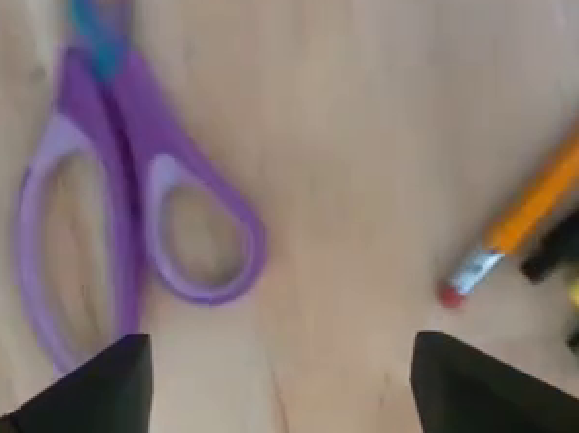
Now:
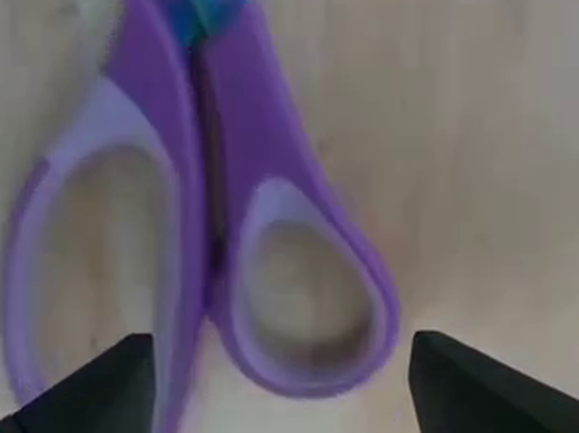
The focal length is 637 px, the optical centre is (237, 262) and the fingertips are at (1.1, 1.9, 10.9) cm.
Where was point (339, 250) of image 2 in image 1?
[213, 200]
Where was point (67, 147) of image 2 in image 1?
[40, 157]
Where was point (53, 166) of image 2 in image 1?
[34, 171]
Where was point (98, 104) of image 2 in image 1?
[54, 127]
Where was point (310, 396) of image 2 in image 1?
[220, 302]
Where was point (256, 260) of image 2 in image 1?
[168, 213]
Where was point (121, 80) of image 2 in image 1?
[65, 110]
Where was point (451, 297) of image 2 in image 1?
[301, 221]
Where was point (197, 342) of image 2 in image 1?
[140, 277]
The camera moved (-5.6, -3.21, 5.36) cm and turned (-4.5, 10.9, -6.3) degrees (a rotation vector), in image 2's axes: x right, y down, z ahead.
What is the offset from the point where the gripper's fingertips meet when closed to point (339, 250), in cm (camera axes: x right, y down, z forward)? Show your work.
In image 1: (213, 200)
Lens distortion: small
Without the rotation = (213, 200) rotated by (4.5, -10.9, 6.3) degrees = (99, 138)
Disparity in x = 99 − 339 = -240 px
Pixels from centre = 99 − 237 = -138 px
Depth = (focal length × move right − pixels from centre × move ahead) ÷ disparity = (637 × (-5.6) − (-138) × 5.36) ÷ (-240) = (-3567.2 − (-739.68)) ÷ (-240) = -2827.52 ÷ (-240) = 11.8 cm
Right of the camera = (x − centre x) × depth ÷ focal length = (339 − 237) × 11.8 ÷ 637 = 1.9 cm
Down from the camera = (y − centre y) × depth ÷ focal length = (250 − 262) × 11.8 ÷ 637 = -0.2 cm
From the fingertips = (right, down, depth) − fingertips = (1.9, -0.2, 11.8) − (1.1, 1.9, 10.9) = (0.8, -2.1, 0.9) cm
Between the fingers? no
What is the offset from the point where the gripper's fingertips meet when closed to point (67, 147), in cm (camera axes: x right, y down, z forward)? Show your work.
In image 1: (40, 157)
Lens distortion: small
Without the rotation = (40, 157) rotated by (4.5, -10.9, 6.3) degrees = (-90, 64)
Disparity in x = -90 − 67 = -157 px
Pixels from centre = -90 − 237 = -327 px
Depth = (focal length × move right − pixels from centre × move ahead) ÷ disparity = (637 × (-5.6) − (-327) × 5.36) ÷ (-157) = (-3567.2 − (-1752.72)) ÷ (-157) = -1814.48 ÷ (-157) = 11.6 cm
Right of the camera = (x − centre x) × depth ÷ focal length = (67 − 237) × 11.6 ÷ 637 = -3.1 cm
Down from the camera = (y − centre y) × depth ÷ focal length = (147 − 262) × 11.6 ÷ 637 = -2.1 cm
From the fingertips = (right, down, depth) − fingertips = (-3.1, -2.1, 11.6) − (1.1, 1.9, 10.9) = (-4.2, -4.0, 0.7) cm
Between the fingers? no
